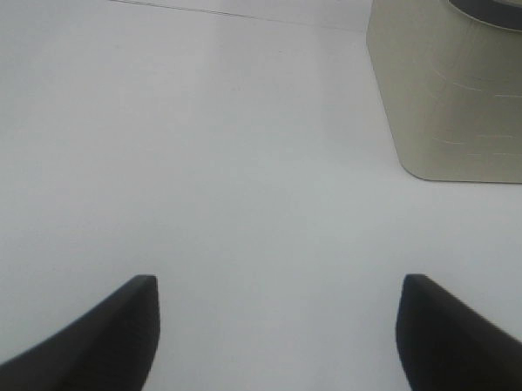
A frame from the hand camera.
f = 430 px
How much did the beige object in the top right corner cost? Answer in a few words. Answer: Can't tell from the photo
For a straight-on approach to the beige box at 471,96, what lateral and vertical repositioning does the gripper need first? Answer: 170 millimeters to the right, 16 millimeters up
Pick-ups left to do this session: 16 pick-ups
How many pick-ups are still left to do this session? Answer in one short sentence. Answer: There are 16 pick-ups left to do this session.
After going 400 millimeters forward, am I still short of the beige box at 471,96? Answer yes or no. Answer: no
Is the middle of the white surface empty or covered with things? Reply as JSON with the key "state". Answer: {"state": "empty"}
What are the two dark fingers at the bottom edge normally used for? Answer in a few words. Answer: Gripping and picking up objects
